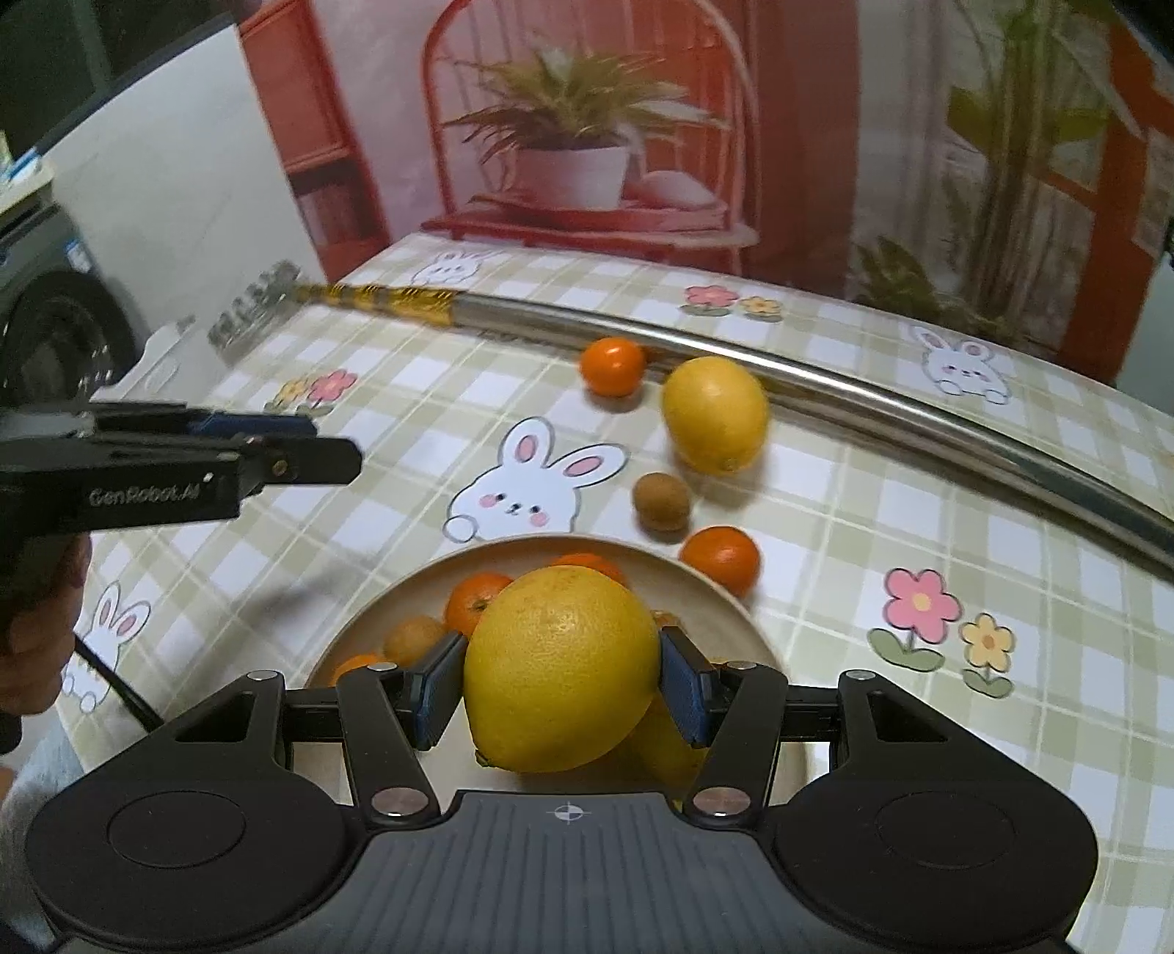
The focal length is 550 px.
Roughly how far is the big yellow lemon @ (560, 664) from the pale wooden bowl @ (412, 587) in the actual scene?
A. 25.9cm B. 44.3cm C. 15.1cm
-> C
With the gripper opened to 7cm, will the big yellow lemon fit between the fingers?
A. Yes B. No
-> A
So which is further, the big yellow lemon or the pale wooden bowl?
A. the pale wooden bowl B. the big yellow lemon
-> A
